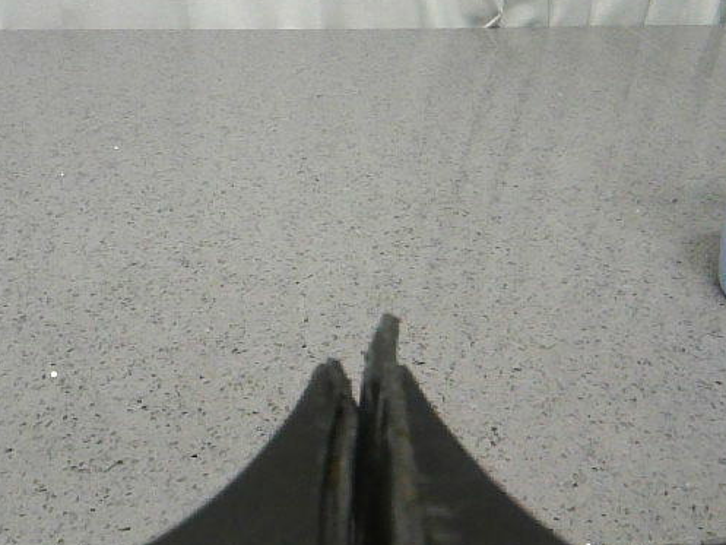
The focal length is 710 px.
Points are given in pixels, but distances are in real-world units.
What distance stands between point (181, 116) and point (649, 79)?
439mm

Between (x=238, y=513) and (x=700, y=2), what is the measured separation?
0.931m

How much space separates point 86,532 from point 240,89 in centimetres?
43.7

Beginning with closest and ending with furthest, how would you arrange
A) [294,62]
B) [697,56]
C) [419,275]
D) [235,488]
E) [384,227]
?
[235,488]
[419,275]
[384,227]
[294,62]
[697,56]

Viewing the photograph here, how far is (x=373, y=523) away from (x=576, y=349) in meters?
0.295

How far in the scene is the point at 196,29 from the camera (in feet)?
2.475

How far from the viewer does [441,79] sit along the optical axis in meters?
0.668

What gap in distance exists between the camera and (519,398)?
0.335 meters

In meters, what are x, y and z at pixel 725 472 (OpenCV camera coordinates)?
(0.152, 0.084, 0.305)

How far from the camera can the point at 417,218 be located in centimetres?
46.2

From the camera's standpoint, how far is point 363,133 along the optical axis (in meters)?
0.564

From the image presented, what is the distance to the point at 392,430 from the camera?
90 millimetres

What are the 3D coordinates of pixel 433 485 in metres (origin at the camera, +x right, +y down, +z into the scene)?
(0.007, 0.023, 0.077)

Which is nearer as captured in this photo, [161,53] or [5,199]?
[5,199]

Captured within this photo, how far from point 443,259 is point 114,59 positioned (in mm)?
421

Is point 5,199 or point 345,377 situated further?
point 5,199

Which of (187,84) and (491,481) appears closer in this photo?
(491,481)

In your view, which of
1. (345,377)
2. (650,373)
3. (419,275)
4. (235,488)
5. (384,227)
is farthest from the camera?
(384,227)

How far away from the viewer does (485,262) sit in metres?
0.425

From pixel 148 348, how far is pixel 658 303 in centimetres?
27.2

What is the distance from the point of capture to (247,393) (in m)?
0.331

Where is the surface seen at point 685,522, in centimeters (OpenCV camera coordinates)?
(12.6, 9.7, 28.4)

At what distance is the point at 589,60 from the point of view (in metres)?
0.727
